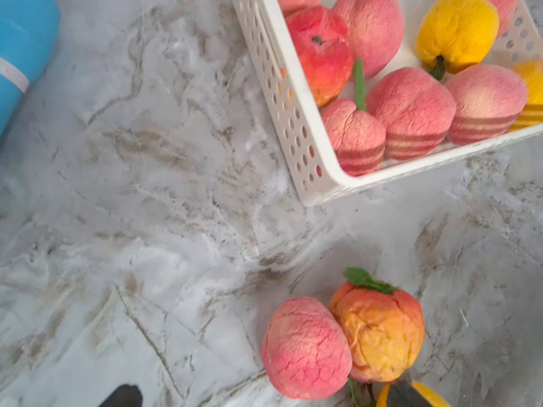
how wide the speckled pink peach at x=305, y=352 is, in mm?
Just about 55 millimeters.
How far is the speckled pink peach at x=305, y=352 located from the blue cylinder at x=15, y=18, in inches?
My estimate is 10.7 inches.
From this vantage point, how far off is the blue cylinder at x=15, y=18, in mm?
About 206 millimeters.
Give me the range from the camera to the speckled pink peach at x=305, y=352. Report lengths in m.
The depth is 0.191 meters.
